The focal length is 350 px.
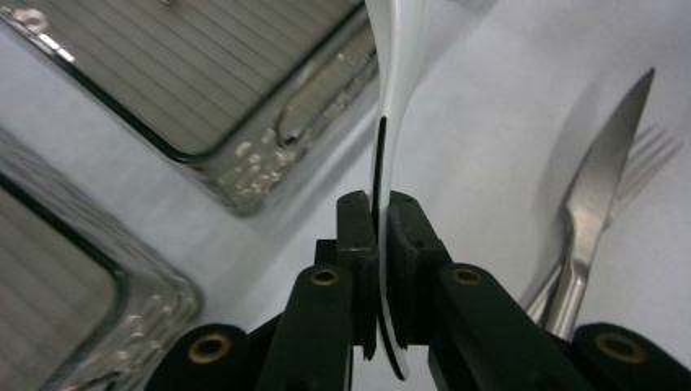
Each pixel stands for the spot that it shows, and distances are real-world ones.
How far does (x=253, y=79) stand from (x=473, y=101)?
0.129 metres

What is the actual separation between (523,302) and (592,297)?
3.6 cm

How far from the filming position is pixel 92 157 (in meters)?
0.184

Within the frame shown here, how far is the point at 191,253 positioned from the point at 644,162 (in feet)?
0.837

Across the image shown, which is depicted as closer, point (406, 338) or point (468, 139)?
point (406, 338)

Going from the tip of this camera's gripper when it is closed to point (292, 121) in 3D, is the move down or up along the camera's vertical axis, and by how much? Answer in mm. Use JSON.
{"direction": "up", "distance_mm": 36}

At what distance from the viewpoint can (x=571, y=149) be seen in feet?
0.664

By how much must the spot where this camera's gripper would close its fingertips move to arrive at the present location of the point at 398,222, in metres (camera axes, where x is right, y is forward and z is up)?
(0.002, -0.031, 0.000)

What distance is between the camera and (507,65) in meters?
0.218

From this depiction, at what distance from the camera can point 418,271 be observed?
2.83 inches

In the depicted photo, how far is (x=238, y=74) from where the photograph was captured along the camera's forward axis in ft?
0.666

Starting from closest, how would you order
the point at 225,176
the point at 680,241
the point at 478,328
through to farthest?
1. the point at 478,328
2. the point at 225,176
3. the point at 680,241

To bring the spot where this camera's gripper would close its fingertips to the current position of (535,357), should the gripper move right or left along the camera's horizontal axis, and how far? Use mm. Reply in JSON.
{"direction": "right", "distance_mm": 16}

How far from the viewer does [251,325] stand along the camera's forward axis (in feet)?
0.538

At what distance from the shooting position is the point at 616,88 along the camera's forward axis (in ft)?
0.713

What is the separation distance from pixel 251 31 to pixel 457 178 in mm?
149

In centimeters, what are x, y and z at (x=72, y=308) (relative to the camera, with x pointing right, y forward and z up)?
(-12.4, 16.0, -5.2)

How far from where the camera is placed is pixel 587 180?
0.185m

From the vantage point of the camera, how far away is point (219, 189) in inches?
5.33

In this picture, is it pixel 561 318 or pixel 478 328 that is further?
pixel 561 318

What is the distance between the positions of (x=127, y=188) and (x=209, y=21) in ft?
0.364

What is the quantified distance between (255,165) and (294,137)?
25 millimetres

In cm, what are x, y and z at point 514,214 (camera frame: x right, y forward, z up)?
(9.1, 18.8, -1.0)

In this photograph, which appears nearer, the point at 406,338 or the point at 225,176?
the point at 406,338

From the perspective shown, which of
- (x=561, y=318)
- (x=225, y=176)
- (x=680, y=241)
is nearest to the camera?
(x=225, y=176)

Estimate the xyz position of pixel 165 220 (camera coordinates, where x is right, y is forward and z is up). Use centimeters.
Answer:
(-9.0, 17.6, -1.3)

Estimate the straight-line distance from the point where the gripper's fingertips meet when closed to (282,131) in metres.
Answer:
0.056
